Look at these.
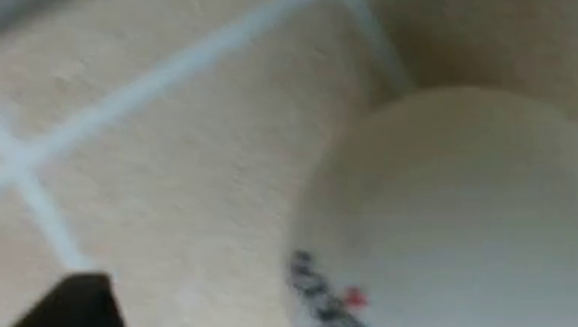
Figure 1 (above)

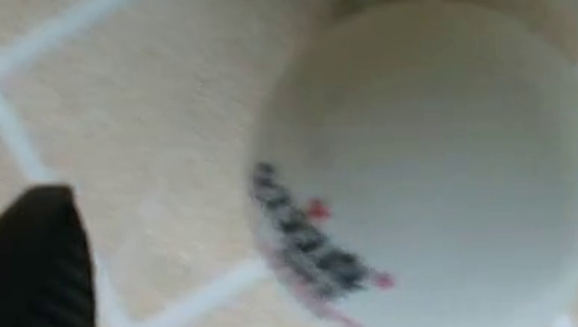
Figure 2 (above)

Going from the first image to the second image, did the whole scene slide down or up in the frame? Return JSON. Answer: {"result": "up"}
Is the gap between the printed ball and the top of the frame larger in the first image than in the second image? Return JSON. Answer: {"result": "yes"}
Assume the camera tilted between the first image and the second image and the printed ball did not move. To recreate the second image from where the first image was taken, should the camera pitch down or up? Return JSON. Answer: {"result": "down"}
